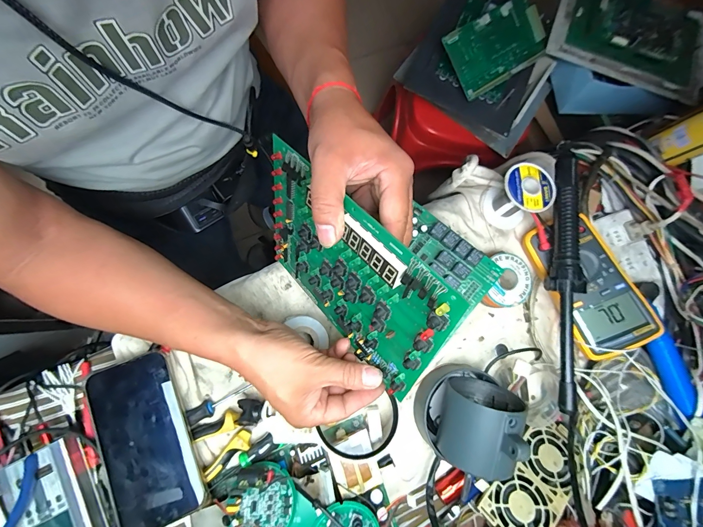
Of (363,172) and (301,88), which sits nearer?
(363,172)

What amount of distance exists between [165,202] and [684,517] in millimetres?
693

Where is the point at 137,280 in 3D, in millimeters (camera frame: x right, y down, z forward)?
(-196, 16, 292)

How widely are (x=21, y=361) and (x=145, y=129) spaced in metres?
0.637

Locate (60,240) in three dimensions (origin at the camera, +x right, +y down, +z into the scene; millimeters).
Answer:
(-262, -21, 287)

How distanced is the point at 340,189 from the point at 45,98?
21.5cm

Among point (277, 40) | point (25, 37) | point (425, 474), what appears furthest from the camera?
point (425, 474)

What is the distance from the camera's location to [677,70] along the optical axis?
0.597 m

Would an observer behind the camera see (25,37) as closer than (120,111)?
Yes

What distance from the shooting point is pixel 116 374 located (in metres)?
0.325

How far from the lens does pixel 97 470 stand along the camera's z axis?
33.8 cm

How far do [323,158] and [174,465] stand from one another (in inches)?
13.09

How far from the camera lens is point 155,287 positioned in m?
0.293

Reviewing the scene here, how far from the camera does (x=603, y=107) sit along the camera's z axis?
67.0 cm

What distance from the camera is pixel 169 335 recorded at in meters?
0.287

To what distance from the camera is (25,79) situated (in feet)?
0.676

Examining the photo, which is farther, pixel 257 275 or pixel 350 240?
pixel 257 275

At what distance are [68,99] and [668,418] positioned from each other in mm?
711

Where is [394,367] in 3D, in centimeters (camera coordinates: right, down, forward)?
(3.8, 9.2, 28.2)

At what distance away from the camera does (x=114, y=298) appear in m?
0.282

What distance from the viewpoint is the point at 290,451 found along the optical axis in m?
0.367

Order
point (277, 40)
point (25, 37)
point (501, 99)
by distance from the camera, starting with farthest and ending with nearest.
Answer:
point (501, 99)
point (277, 40)
point (25, 37)

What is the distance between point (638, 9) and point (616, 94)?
0.536 feet
